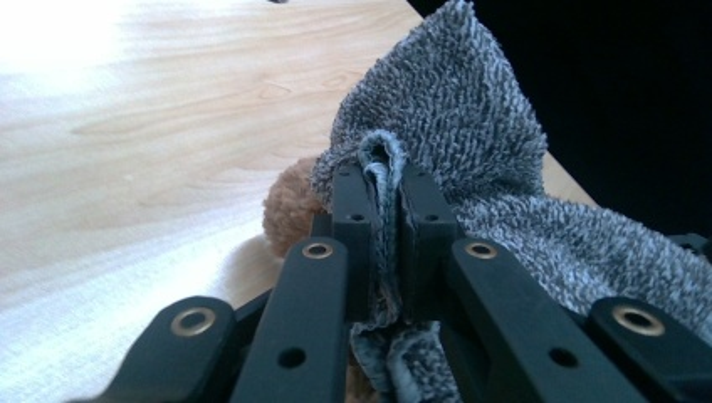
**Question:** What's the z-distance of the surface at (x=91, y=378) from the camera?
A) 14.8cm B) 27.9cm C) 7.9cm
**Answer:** A

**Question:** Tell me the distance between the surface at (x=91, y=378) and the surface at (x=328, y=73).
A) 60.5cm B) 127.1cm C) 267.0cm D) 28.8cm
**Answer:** D

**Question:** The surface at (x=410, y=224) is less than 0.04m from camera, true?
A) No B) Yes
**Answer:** A

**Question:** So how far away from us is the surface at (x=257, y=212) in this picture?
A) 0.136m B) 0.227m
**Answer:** B

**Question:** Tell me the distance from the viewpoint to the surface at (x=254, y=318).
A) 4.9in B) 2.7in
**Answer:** B

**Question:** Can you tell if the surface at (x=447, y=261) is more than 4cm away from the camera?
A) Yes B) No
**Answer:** A

